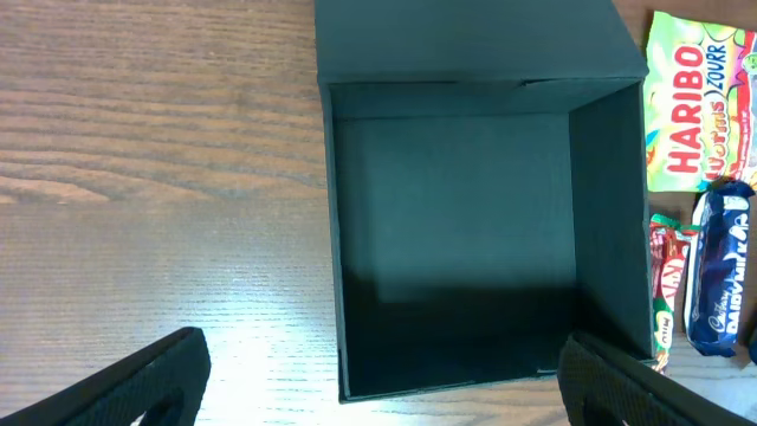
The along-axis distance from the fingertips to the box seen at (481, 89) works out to 0.173 m.
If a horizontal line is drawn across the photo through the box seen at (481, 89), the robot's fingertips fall below it.
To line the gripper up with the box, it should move 0.062 m to the right and 0.037 m up.
